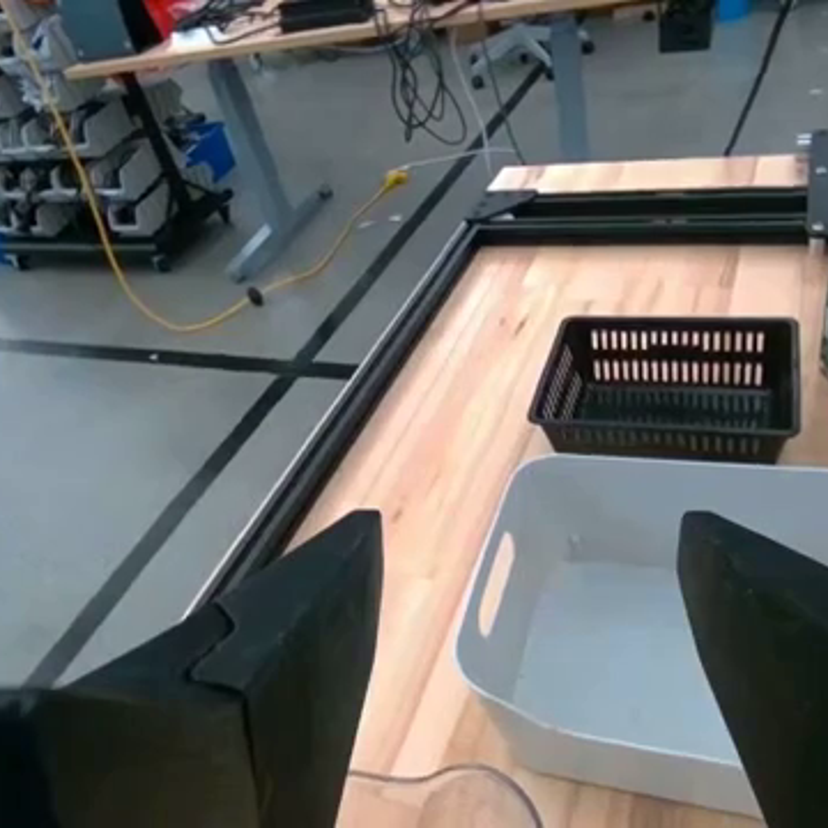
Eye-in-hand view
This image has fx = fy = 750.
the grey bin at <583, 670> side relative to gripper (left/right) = Right
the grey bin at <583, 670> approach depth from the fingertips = 21.8 centimetres
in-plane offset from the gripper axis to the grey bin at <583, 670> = 4.8 centimetres to the right; 19.5 centimetres down
